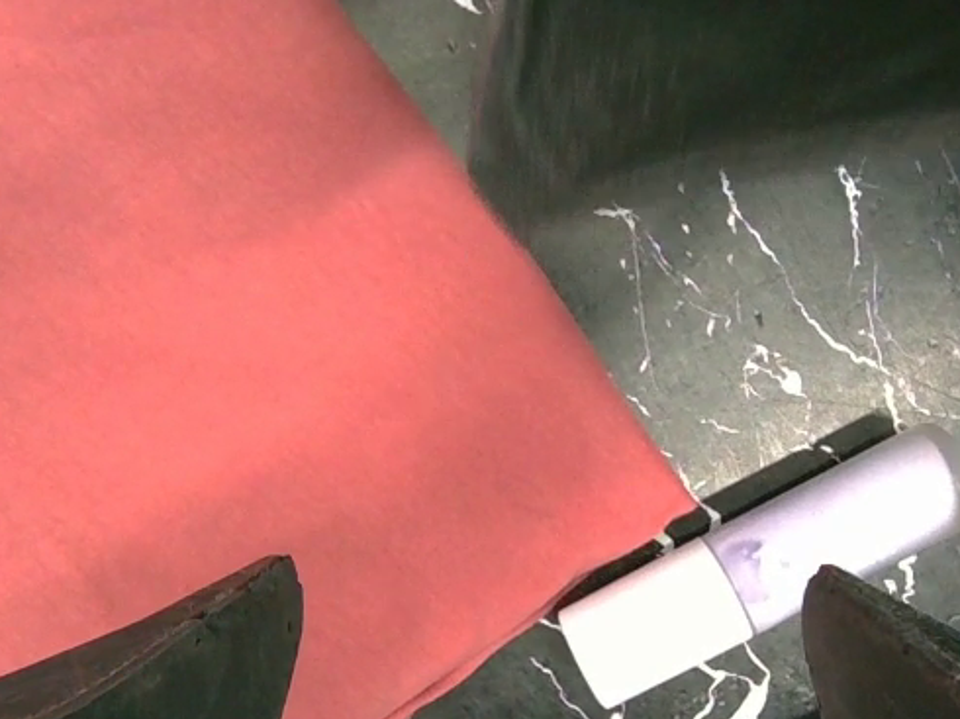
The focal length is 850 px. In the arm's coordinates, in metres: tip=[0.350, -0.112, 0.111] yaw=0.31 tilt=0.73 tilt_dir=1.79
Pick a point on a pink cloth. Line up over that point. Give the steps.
Pink cloth: at (165, 337)
Where the gripper would land: (529, 502)
Offset right in the picture ~ -0.090 m
Offset up in the picture ~ 0.043 m
Picture right, in the arm's axes = (cos(yaw), sin(yaw)) = (cos(0.31), sin(0.31)) = (0.952, 0.305)
Picture up, in the arm's axes = (-sin(yaw), cos(yaw)) = (-0.305, 0.952)
Move = offset right * picture right + offset up * picture up = -0.090 * (0.952, 0.305) + 0.043 * (-0.305, 0.952) = (-0.099, 0.013) m
Goal = tip + move = (0.350, -0.112) + (-0.099, 0.013) = (0.251, -0.099) m
Distance to move = sqrt((-0.099)**2 + 0.013**2) = 0.100 m
Lined up before the move (within 0.02 m)? 0.100 >= 0.02, so no
